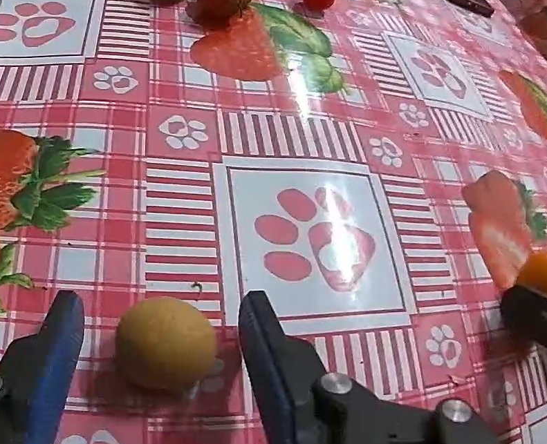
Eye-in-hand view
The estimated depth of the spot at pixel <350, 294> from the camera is 6.0 inches.
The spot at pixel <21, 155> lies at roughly 5.4 inches from the camera.
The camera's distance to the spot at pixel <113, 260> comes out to 5.1 inches.
